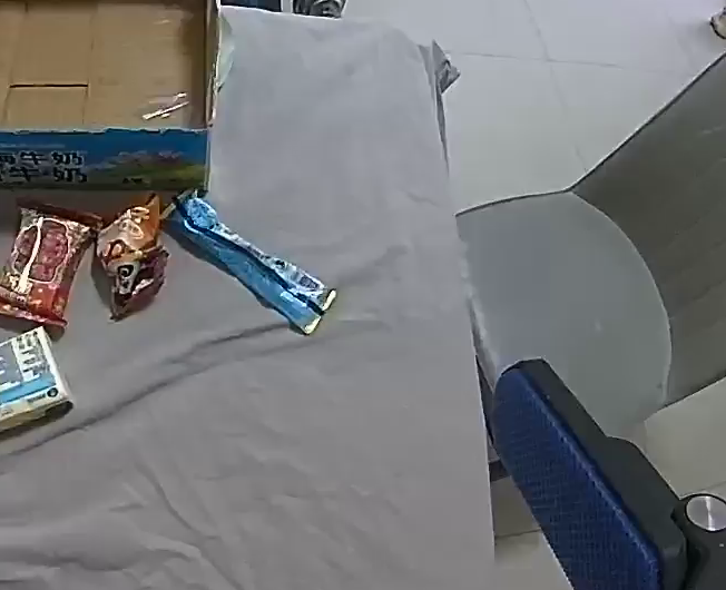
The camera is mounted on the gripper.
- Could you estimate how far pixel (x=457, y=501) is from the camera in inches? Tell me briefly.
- Roughly 18.9 inches.
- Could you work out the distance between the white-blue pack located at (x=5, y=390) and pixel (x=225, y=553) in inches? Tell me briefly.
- Roughly 7.1 inches.
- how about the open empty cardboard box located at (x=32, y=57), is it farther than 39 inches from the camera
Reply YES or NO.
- NO
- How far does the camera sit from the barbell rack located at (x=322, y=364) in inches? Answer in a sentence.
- This photo doesn't show any barbell rack.
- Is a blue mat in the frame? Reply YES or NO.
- NO
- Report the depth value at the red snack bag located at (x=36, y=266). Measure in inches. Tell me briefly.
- 17.8 inches.
